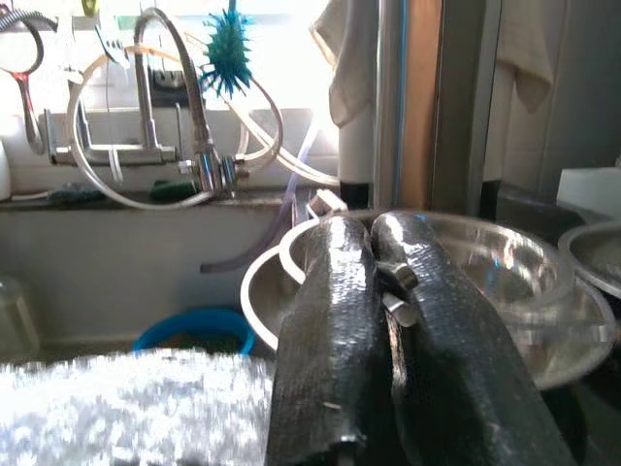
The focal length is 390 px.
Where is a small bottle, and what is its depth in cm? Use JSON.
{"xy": [17, 332], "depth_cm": 56.9}
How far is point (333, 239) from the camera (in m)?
0.079
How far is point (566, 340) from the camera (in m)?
0.152
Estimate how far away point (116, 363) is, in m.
0.114
